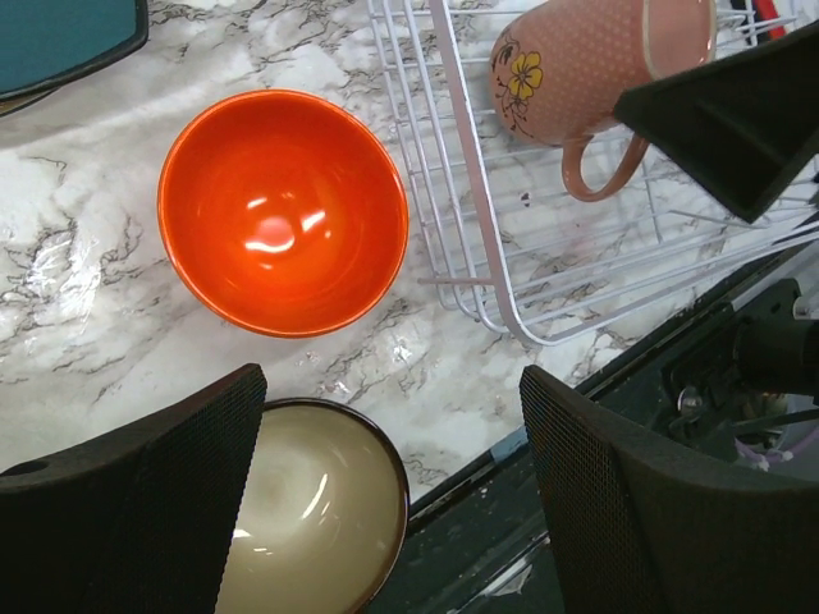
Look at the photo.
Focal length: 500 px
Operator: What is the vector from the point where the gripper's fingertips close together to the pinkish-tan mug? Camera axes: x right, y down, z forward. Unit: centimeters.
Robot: [8.7, -15.2, 11.4]
